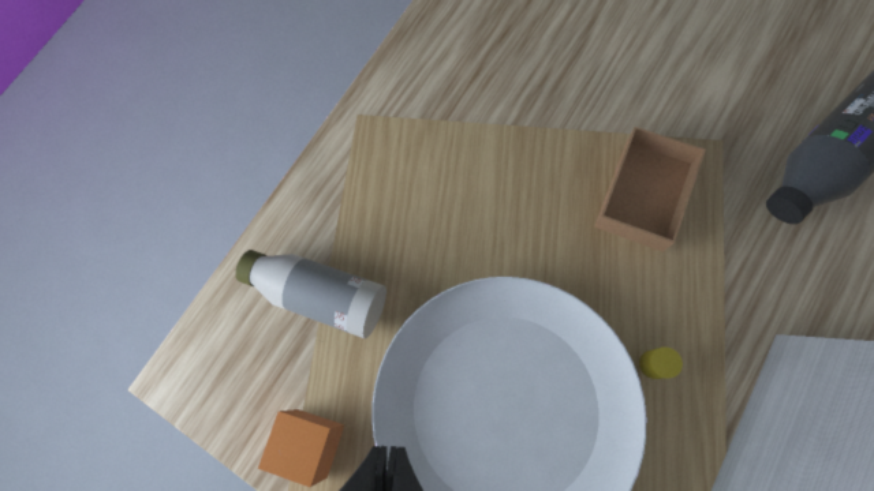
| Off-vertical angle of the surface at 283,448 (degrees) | 90 |
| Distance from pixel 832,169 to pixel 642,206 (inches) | 5.5 |
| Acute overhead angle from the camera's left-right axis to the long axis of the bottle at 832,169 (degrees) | 43 |
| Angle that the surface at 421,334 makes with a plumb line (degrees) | 58 |
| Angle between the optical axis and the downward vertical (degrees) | 16 |
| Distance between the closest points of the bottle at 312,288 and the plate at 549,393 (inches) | 0.9 |
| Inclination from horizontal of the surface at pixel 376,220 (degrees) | 0 |
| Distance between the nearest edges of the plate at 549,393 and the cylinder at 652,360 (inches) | 0.4 |
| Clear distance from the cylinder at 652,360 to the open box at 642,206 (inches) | 3.3 |
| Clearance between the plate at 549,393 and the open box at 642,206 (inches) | 2.8 |
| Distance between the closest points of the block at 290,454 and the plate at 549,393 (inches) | 1.2 |
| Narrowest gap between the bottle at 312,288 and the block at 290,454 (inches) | 2.8 |
